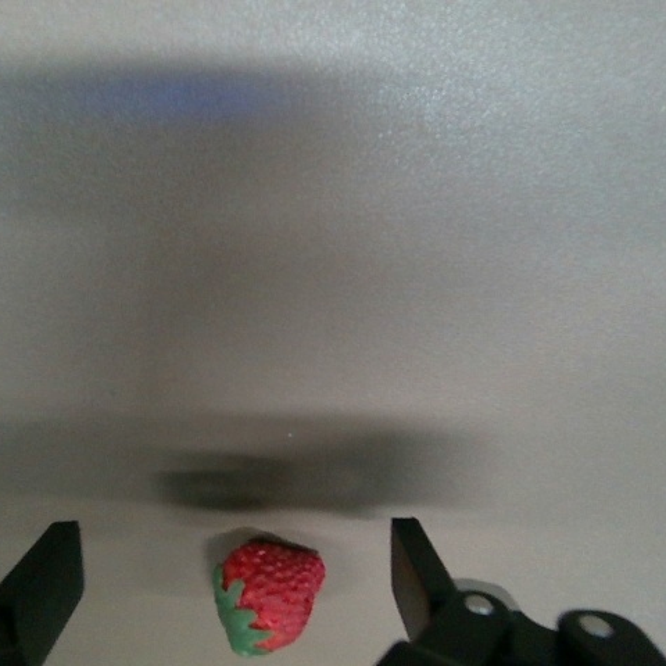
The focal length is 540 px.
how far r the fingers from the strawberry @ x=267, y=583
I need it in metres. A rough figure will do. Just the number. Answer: 0.02
